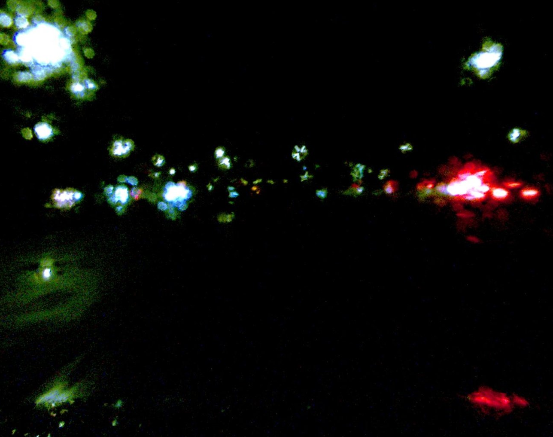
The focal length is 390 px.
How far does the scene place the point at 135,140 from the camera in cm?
1938

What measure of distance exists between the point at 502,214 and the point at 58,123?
78.5 feet

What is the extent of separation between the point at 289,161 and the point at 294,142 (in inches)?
122

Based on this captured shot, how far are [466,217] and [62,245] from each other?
11.1m

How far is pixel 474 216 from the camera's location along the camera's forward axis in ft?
31.7

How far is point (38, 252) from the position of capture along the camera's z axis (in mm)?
10486

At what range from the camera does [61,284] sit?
6.92 meters

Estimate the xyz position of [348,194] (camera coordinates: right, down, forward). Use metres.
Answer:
(6.64, -2.32, 35.97)

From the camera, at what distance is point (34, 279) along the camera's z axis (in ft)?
23.9

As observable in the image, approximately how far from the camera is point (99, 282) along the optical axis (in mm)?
7060

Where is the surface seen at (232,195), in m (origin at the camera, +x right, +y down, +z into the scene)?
(-4.21, -2.26, 37.40)

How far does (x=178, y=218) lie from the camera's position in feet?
67.4

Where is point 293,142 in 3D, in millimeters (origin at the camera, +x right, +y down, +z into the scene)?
(2789, -12215, 61254)

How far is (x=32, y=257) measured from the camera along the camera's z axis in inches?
380

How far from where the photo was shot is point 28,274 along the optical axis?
7910mm

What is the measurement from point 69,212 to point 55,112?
26.7ft
